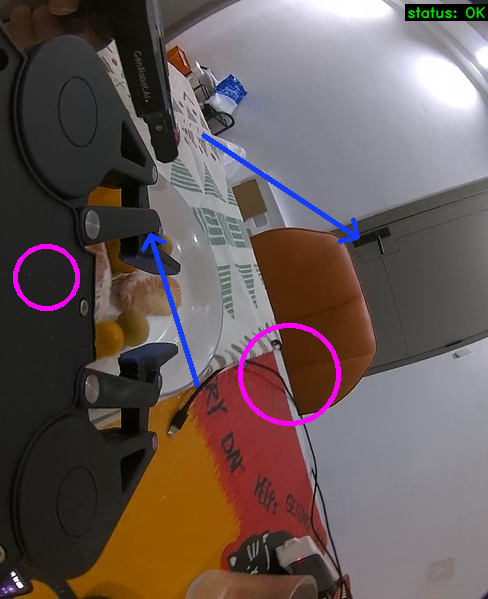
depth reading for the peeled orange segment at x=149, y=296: 0.22 metres.
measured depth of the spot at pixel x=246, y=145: 1.72 metres.
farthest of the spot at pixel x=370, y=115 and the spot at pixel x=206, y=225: The spot at pixel x=370, y=115.
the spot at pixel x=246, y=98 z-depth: 1.67 metres.
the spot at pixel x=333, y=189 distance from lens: 1.53 metres.
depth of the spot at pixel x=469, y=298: 1.23 metres.
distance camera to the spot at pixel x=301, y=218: 1.63 metres.
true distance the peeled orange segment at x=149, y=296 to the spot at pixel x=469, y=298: 1.75 metres.
